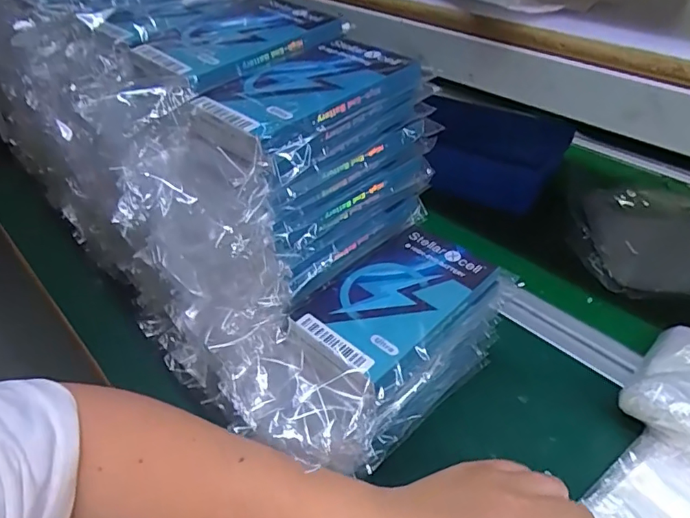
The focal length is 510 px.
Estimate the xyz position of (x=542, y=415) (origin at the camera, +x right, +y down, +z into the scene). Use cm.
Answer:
(14.8, 11.8, 38.4)

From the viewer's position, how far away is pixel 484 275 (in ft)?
1.166

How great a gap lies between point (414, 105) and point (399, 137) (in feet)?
0.075

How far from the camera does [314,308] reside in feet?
1.107

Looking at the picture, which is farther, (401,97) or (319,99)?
(401,97)

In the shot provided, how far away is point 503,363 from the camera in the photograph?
16.32 inches

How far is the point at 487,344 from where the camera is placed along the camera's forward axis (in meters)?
0.400

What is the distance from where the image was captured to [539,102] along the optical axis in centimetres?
38.4

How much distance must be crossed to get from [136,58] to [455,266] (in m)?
0.265

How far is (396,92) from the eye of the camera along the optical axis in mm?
325

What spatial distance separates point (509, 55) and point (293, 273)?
0.229 m

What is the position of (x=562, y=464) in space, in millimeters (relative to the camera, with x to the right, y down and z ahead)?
(152, 144, 358)

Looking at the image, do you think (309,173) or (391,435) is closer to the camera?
(309,173)

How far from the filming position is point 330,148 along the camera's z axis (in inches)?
11.99

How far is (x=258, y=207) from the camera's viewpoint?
27.7 centimetres

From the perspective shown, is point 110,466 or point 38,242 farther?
point 38,242

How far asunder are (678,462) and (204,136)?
1.209 feet

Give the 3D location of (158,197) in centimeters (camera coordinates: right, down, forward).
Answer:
(-10.9, -3.6, 29.8)

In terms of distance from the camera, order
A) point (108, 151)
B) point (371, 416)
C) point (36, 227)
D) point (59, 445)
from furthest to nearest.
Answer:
point (36, 227)
point (108, 151)
point (371, 416)
point (59, 445)

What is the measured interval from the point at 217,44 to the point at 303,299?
0.180m

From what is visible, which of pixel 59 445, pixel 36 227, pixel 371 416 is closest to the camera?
pixel 59 445

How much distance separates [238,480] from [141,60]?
10.96 inches

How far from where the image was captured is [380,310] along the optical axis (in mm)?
335
